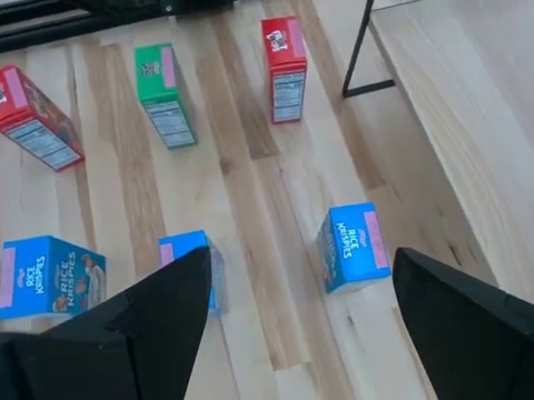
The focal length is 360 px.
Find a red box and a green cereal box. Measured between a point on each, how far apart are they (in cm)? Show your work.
Red box: at (283, 38), depth ≈ 41.0 cm
Green cereal box: at (159, 78), depth ≈ 39.5 cm
Offset across the image ≈ 14.6 cm
Depth offset = 41.0 - 39.5 = 1.5 cm
Total distance = √(offset across the image² + depth offset²) = √(14.6² + 1.5²) = 14.7 cm
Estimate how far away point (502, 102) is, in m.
0.348
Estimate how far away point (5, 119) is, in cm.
38.2
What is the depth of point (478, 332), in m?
0.068
